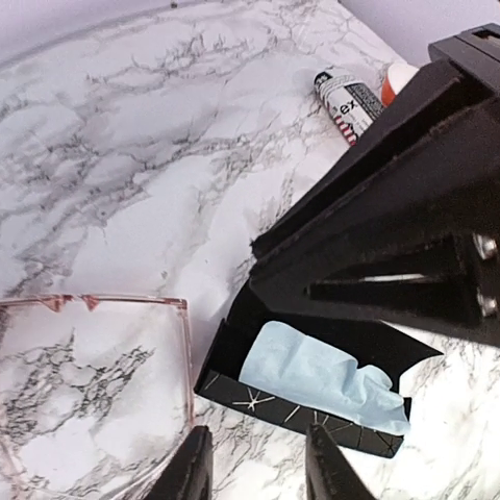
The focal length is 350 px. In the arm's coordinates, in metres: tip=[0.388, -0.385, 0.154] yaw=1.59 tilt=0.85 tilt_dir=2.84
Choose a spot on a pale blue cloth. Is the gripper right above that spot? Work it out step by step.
Pale blue cloth: pixel (289, 365)
Where the gripper would land: (187, 408)
Offset right in the picture ≈ 0.071 m
Offset up in the picture ≈ 0.032 m
Picture right, in the arm's axes = (cos(yaw), sin(yaw)) = (cos(1.59), sin(1.59)) = (-0.019, 1.000)
Picture up, in the arm's axes = (-sin(yaw), cos(yaw)) = (-1.000, -0.019)
Move = offset right * picture right + offset up * picture up = 0.071 * (-0.019, 1.000) + 0.032 * (-1.000, -0.019) = (-0.033, 0.070) m
New position = tip + move = (0.388, -0.385) + (-0.033, 0.070) = (0.355, -0.315) m
Length of the move = sqrt((-0.033)^2 + 0.070^2) = 0.077 m
Lined up (within 0.02 m)? 0.077 >= 0.02, so no
